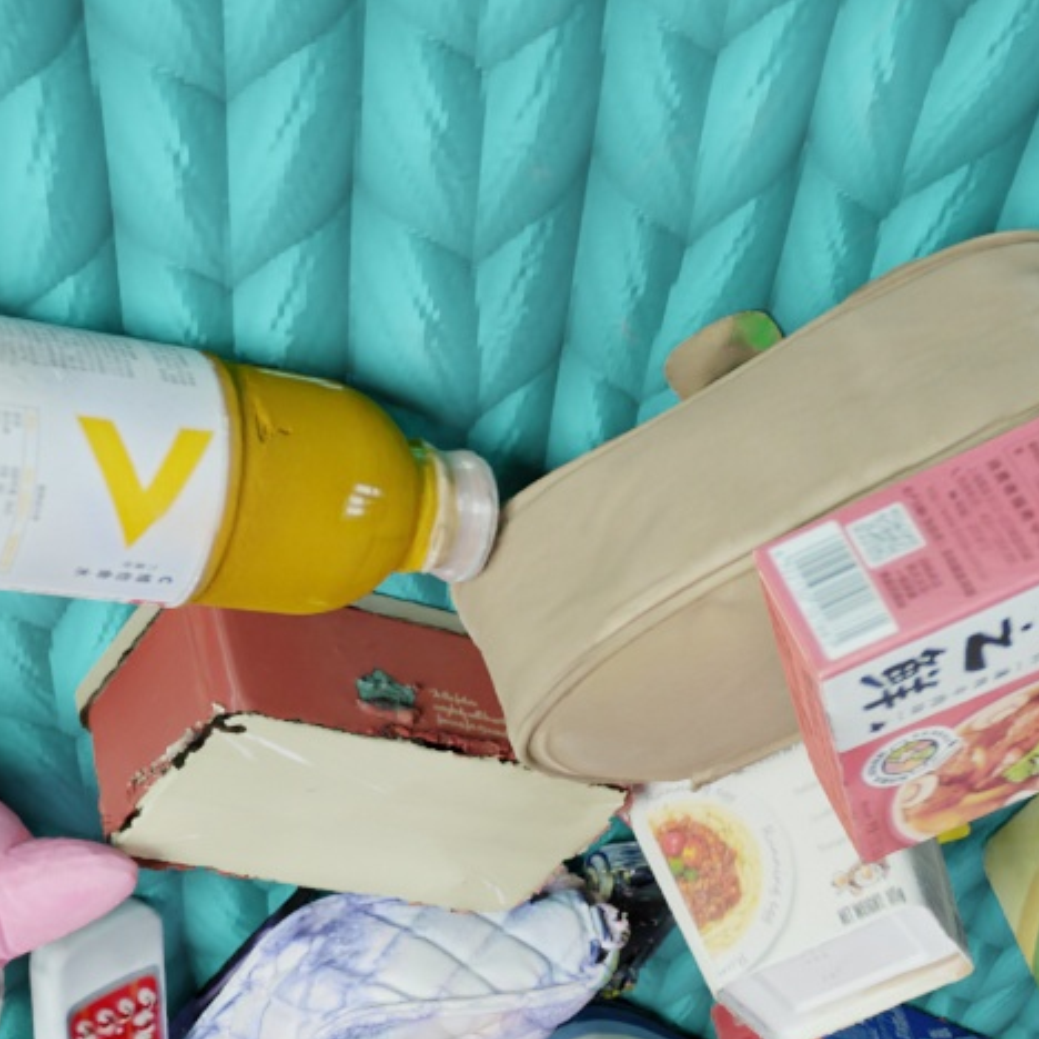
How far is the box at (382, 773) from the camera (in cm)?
66.3
